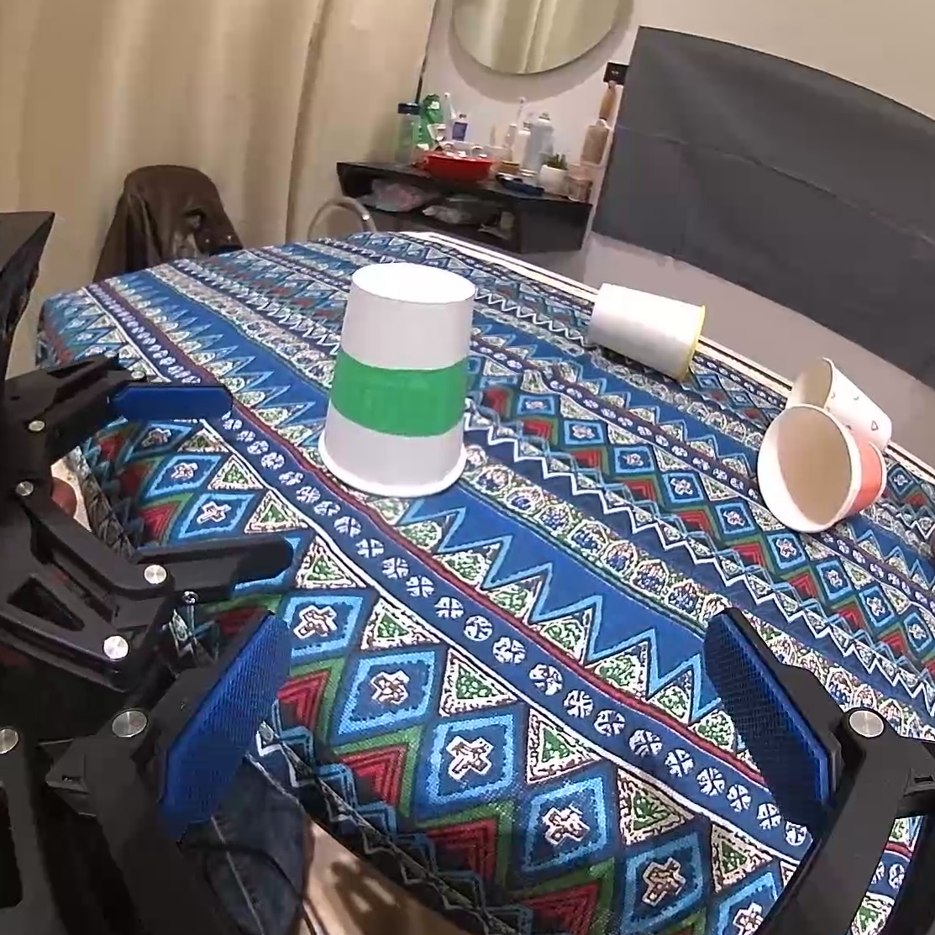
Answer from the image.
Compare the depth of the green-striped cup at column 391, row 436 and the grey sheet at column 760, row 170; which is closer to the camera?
the green-striped cup
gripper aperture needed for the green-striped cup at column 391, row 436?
about 5.7 centimetres
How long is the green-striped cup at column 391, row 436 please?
about 10.4 centimetres
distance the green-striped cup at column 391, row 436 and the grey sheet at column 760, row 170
about 115.7 centimetres
